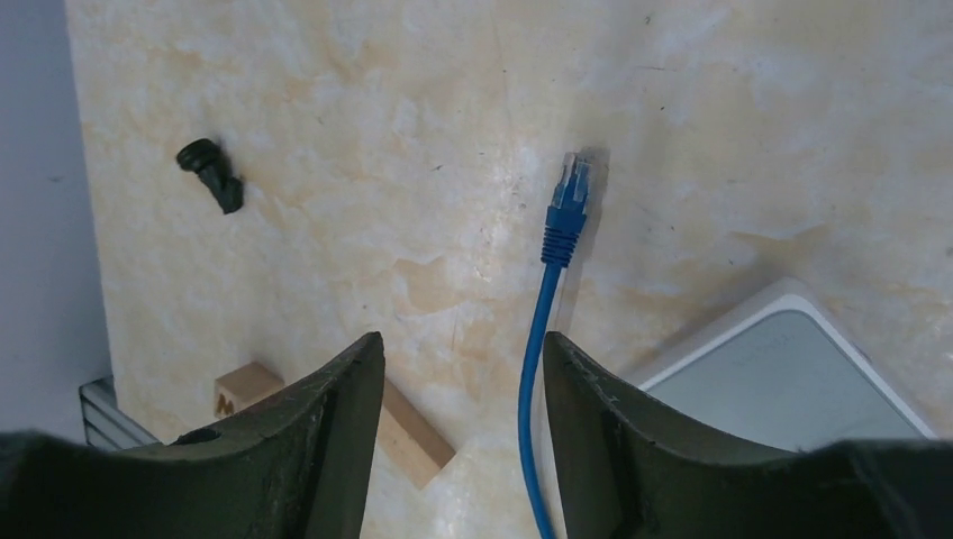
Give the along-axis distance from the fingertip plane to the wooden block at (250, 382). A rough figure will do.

~7cm.

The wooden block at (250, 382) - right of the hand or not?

Nope.

